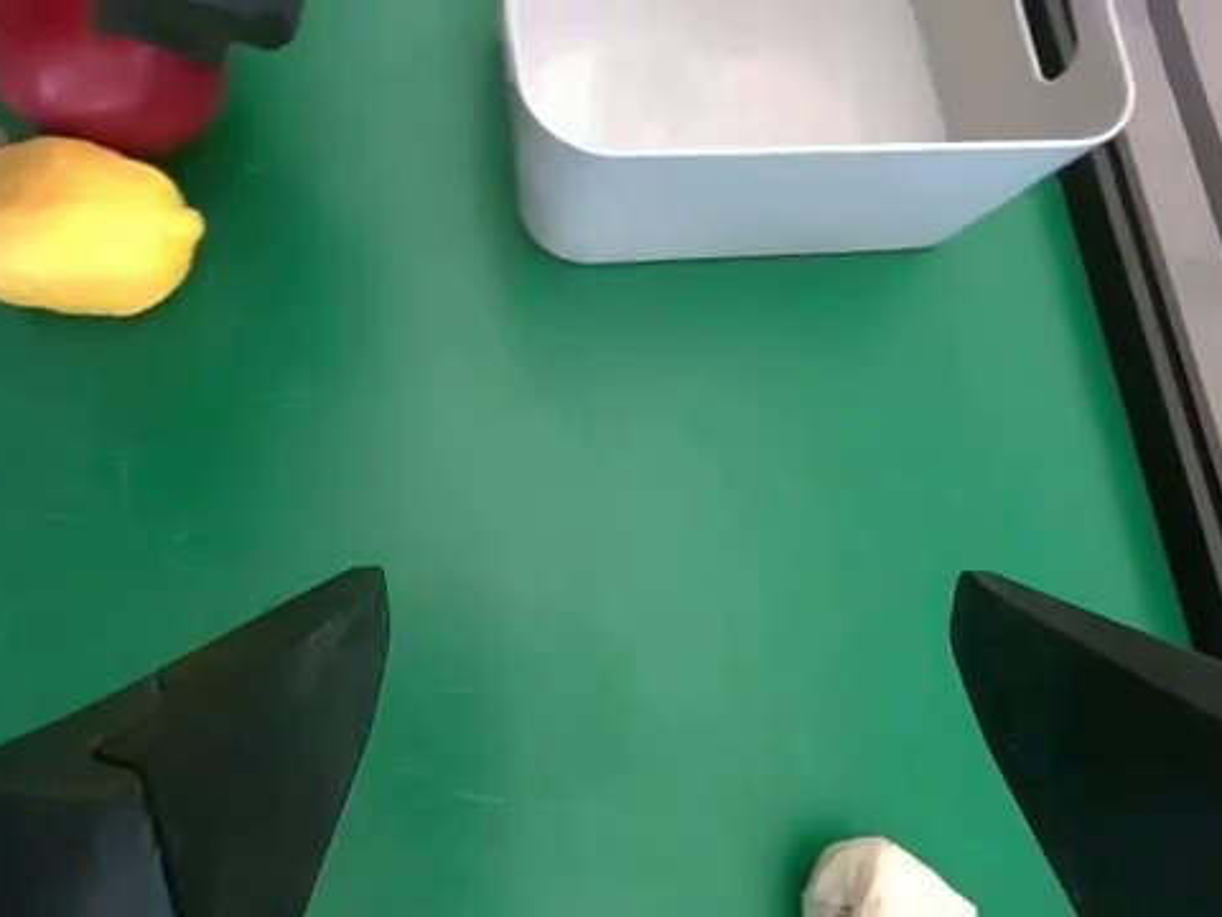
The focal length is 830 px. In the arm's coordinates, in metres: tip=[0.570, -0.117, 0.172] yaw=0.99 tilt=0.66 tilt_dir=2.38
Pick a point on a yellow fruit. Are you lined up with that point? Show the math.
Yellow fruit: pixel (72, 230)
Going straight down, the gripper lands at: (556, 663)
Gap right in the picture ≈ -0.146 m
Gap up in the picture ≈ 0.116 m
Picture right, in the arm's axes = (cos(yaw), sin(yaw)) = (cos(0.99), sin(0.99)) = (0.549, 0.836)
Picture up, in the arm's axes = (-sin(yaw), cos(yaw)) = (-0.836, 0.549)
Move = gap right × picture right + gap up × picture up = -0.146 × (0.549, 0.836) + 0.116 × (-0.836, 0.549) = (-0.177, -0.058) m
Goal = tip + move = (0.570, -0.117) + (-0.177, -0.058) = (0.393, -0.175) m
Length of the move = √((-0.177)² + (-0.058)²) = 0.186 m
Lined up (within 0.02 m)? 0.186 ≥ 0.02, so no
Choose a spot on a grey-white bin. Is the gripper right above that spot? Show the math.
Grey-white bin: pixel (739, 128)
Going straight down, the gripper lands at: (556, 663)
Gap right in the picture ≈ 0.068 m
Gap up in the picture ≈ 0.205 m
Picture right, in the arm's axes = (cos(yaw), sin(yaw)) = (cos(0.99), sin(0.99)) = (0.549, 0.836)
Picture up, in the arm's axes = (-sin(yaw), cos(yaw)) = (-0.836, 0.549)
Move = gap right × picture right + gap up × picture up = 0.068 × (0.549, 0.836) + 0.205 × (-0.836, 0.549) = (-0.134, 0.169) m
Goal = tip + move = (0.570, -0.117) + (-0.134, 0.169) = (0.436, 0.052) m
Length of the move = √((-0.134)² + 0.169²) = 0.216 m
Lined up (within 0.02 m)? 0.216 ≥ 0.02, so no
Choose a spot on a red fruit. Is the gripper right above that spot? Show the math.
Red fruit: pixel (105, 90)
Going straight down, the gripper lands at: (556, 663)
Gap right in the picture ≈ -0.141 m
Gap up in the picture ≈ 0.159 m
Picture right, in the arm's axes = (cos(yaw), sin(yaw)) = (cos(0.99), sin(0.99)) = (0.549, 0.836)
Picture up, in the arm's axes = (-sin(yaw), cos(yaw)) = (-0.836, 0.549)
Move = gap right × picture right + gap up × picture up = -0.141 × (0.549, 0.836) + 0.159 × (-0.836, 0.549) = (-0.210, -0.031) m
Goal = tip + move = (0.570, -0.117) + (-0.210, -0.031) = (0.360, -0.148) m
Length of the move = √((-0.210)² + (-0.031)²) = 0.212 m
Lined up (within 0.02 m)? 0.212 ≥ 0.02, so no
